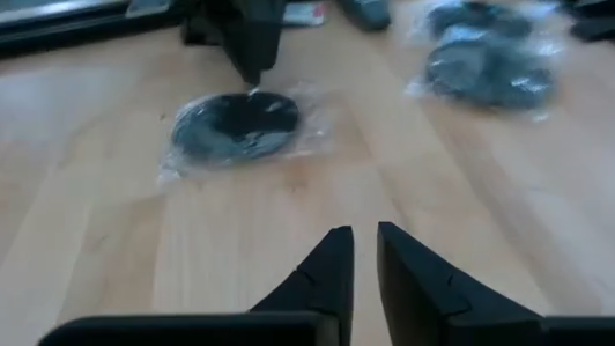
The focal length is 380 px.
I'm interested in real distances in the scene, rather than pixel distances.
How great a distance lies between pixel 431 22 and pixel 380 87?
0.378 feet

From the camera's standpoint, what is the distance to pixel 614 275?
167 mm

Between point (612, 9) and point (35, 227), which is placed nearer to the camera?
point (35, 227)

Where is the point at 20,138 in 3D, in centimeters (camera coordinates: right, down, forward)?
(-23.9, -2.9, 32.2)

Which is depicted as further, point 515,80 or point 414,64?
point 414,64

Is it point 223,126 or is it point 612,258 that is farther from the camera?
point 223,126

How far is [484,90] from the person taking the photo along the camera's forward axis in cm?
26.8

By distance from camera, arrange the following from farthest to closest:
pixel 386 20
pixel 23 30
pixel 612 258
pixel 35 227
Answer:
pixel 23 30 → pixel 386 20 → pixel 35 227 → pixel 612 258

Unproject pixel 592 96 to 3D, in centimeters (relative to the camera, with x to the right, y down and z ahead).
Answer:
(20.5, -5.5, 25.6)

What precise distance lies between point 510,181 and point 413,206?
0.200ft

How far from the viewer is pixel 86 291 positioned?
0.674 ft

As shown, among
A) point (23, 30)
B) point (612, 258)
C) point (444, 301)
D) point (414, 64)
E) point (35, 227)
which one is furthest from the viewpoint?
point (23, 30)

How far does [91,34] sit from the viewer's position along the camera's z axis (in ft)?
1.450

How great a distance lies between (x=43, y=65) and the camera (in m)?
0.420

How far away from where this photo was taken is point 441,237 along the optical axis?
0.195m

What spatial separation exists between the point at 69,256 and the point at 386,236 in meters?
0.207

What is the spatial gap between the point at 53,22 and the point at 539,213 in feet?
1.793

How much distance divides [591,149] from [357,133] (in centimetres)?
14.8

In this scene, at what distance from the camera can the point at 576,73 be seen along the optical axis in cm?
27.9

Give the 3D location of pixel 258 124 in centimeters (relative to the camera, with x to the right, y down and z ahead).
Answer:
(-3.6, -3.6, 27.9)

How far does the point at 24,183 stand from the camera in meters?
0.278

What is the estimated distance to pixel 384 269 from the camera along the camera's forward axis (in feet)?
0.309

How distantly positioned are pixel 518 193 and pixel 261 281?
0.151m
